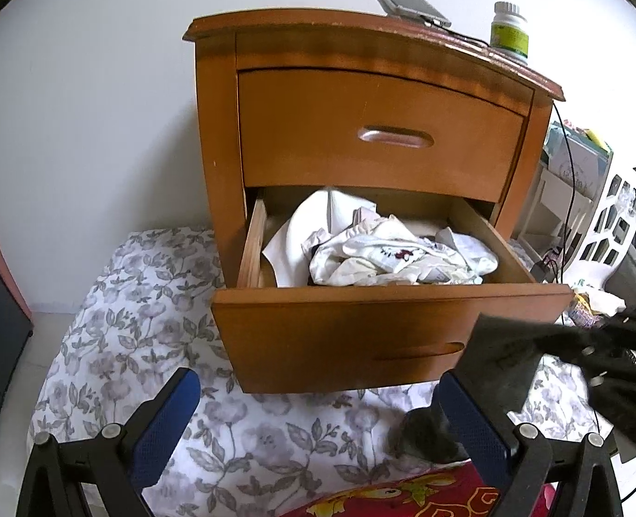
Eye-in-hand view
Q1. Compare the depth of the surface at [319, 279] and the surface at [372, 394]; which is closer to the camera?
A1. the surface at [319, 279]

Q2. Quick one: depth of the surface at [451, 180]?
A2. 0.36 m

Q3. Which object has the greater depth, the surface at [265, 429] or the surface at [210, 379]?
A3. the surface at [210, 379]

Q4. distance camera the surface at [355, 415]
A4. 0.38 m

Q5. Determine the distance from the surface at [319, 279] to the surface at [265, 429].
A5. 0.25 m

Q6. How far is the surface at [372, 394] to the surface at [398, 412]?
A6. 0.05 m

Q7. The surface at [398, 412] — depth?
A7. 0.38 m

